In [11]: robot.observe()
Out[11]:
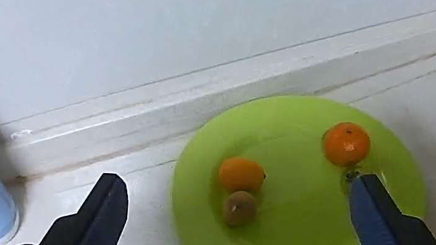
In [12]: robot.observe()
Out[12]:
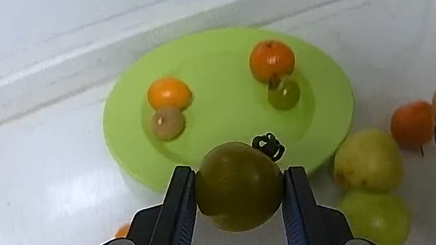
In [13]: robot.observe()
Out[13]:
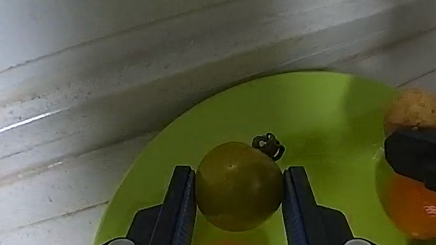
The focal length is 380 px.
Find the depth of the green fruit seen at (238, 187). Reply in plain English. Its depth is about 10.7 cm.
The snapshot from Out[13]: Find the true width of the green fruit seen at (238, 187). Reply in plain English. 2.6 cm or so.
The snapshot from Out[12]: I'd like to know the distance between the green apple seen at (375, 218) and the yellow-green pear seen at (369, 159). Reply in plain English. 4.7 cm
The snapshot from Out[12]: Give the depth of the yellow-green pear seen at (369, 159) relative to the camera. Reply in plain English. Depth: 23.8 cm.
